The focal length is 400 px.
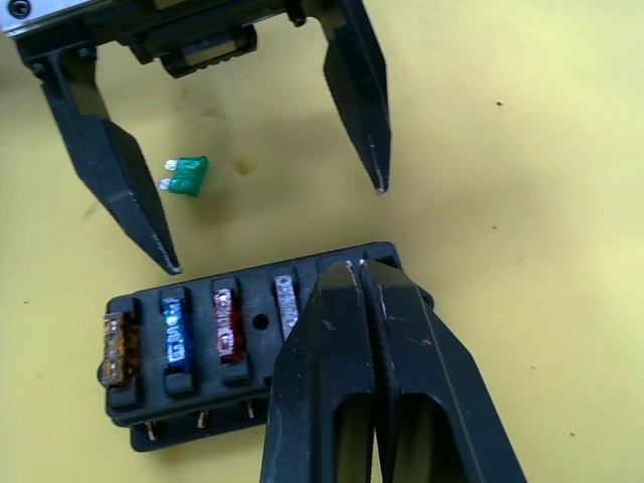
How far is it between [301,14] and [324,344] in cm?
12.5

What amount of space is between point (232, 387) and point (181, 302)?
0.028 meters

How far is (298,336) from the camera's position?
70mm

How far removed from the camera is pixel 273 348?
11.0cm

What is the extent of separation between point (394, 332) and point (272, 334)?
0.174 ft

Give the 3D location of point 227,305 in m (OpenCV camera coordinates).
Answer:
(-0.026, 0.019, 0.110)

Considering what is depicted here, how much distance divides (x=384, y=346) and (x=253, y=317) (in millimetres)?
58

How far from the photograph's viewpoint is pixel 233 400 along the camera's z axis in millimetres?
110

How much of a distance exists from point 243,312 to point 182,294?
0.061 feet

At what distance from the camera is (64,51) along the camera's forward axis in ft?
0.386

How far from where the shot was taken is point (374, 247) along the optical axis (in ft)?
0.402

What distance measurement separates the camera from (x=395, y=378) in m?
0.060

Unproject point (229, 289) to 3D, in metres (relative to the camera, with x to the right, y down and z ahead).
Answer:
(-0.026, 0.015, 0.113)

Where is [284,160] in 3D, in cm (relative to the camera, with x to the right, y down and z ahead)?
(-1.6, -3.3, 17.1)

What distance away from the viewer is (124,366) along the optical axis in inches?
4.12

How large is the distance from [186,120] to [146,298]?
9.7 centimetres

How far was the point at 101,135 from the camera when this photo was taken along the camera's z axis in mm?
117

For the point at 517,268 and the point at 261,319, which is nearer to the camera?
the point at 261,319

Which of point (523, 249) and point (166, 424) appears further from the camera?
point (523, 249)

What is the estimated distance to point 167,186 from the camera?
16.2cm

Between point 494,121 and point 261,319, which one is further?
point 494,121
